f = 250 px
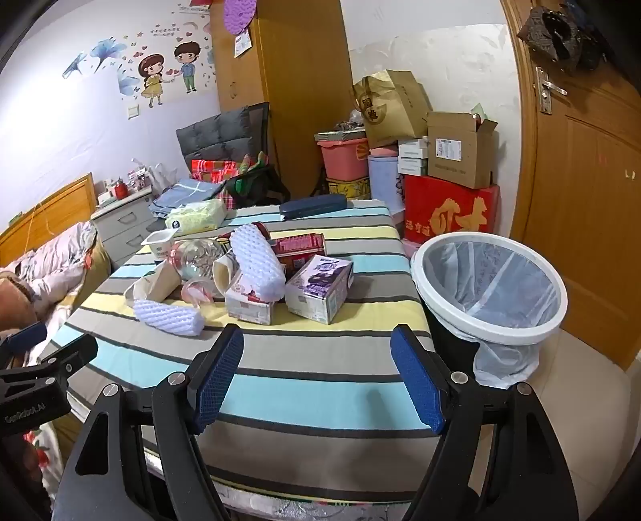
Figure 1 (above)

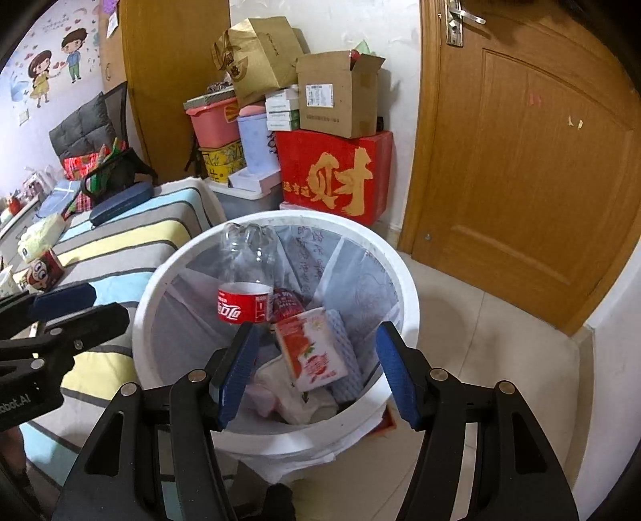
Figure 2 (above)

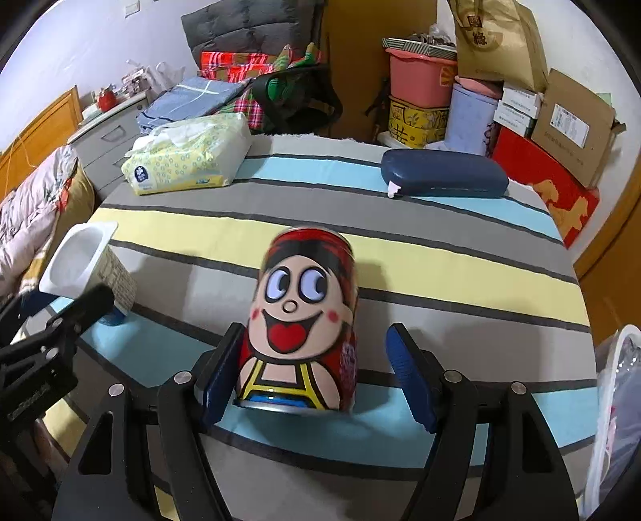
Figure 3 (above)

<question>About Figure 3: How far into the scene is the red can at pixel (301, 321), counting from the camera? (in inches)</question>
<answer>Approx. 3.5 inches.</answer>
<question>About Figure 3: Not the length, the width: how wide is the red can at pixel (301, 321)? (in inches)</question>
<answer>Approx. 1.7 inches.</answer>
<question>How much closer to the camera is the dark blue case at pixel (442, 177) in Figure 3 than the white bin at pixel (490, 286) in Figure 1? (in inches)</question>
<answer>6.9 inches.</answer>
